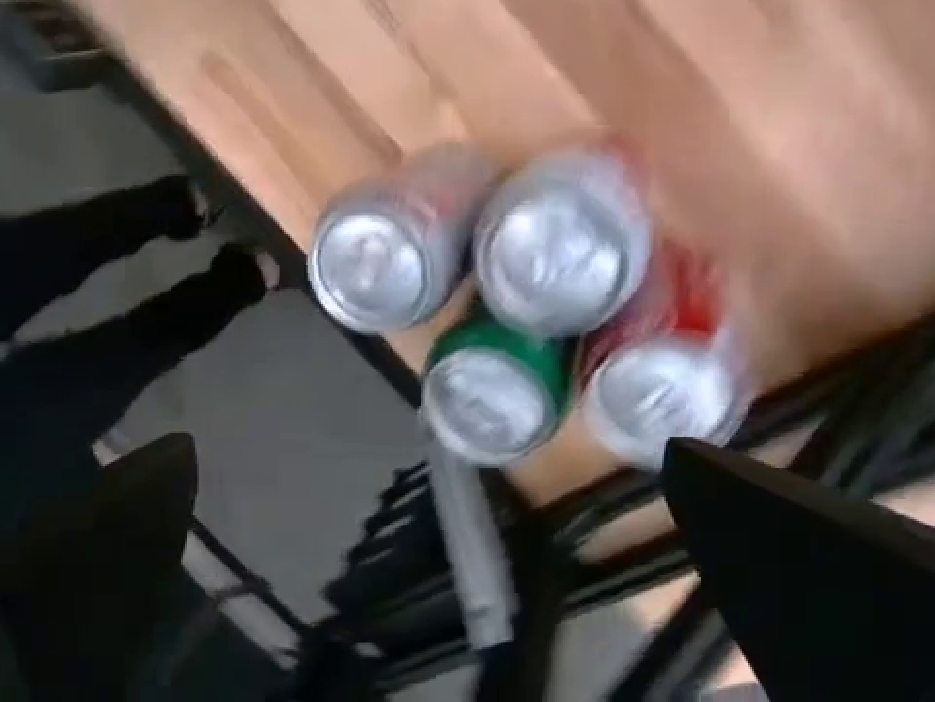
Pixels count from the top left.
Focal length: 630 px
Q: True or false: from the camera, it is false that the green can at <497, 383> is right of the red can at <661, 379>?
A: True.
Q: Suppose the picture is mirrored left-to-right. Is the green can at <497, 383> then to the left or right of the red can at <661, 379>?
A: Right.
